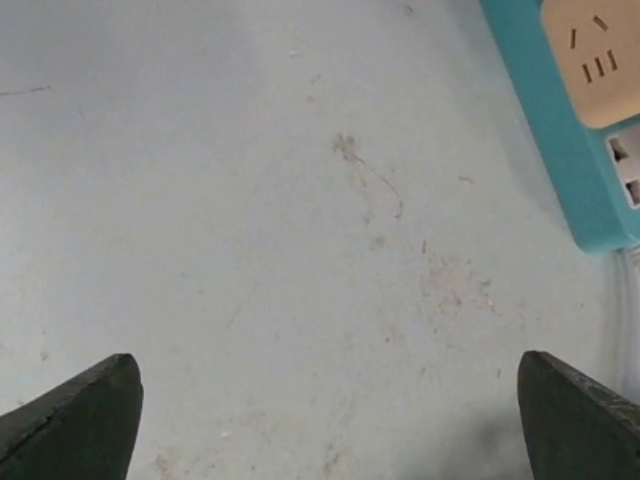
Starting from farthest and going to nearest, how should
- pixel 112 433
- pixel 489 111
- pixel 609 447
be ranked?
pixel 489 111 > pixel 112 433 > pixel 609 447

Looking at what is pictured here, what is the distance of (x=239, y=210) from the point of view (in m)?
0.262

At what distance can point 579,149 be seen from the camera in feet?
0.944

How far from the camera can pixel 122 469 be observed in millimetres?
135

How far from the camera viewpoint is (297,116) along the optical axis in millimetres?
276

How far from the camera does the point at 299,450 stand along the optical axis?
0.253m

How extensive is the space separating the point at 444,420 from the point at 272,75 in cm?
15.6

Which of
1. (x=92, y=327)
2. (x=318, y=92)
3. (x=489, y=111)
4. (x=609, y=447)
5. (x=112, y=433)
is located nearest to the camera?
(x=609, y=447)

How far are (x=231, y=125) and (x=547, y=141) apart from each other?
0.460 ft

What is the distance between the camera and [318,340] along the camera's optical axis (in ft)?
0.862

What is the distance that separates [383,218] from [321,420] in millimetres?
85

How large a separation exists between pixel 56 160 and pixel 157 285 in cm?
5.6

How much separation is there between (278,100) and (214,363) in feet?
0.350

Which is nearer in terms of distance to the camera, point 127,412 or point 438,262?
point 127,412

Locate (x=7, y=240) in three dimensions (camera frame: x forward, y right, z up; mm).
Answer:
(235, -107, -1)

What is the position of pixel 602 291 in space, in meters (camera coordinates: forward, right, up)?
(0.308, 0.131, -0.024)

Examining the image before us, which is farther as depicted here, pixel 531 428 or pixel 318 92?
pixel 318 92

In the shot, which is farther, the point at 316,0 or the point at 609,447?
the point at 316,0

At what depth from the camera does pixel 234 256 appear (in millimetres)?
258

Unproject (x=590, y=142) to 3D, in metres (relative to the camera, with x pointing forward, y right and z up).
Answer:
(0.282, 0.113, 0.040)

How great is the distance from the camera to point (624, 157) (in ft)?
0.943

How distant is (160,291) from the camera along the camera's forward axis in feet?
0.813

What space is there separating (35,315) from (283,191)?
10.1cm
